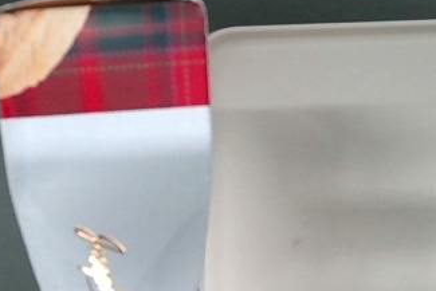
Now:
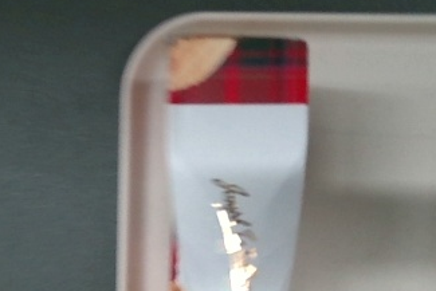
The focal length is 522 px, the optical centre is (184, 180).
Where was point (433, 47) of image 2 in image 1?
[399, 42]
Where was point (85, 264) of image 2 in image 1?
hidden
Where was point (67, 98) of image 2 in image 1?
hidden
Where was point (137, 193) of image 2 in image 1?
hidden
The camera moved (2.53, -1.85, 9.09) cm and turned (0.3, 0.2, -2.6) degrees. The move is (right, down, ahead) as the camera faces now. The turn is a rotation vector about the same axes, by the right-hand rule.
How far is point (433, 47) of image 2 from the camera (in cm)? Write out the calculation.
Same point in image 1: (399, 42)
Lens distortion: small
With the camera's turn undone = (399, 42) rotated by (-0.3, -0.2, 2.6) degrees = (403, 55)
Shift in x = 403 - 433 = -30 px
Pixels from centre = 403 - 184 = 219 px
Depth = (focal length · move right - pixels from centre · move ahead) / shift = (522 · 2.53 - 219 · 9.09) / (-30) = (1320.66 - 1990.71) / (-30) = -670.05 / (-30) = 22.3 cm
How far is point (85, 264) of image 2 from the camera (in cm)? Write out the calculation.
Same point in image 1: hidden, so can't triangulate
Depth by eye ≈ 23.7 cm
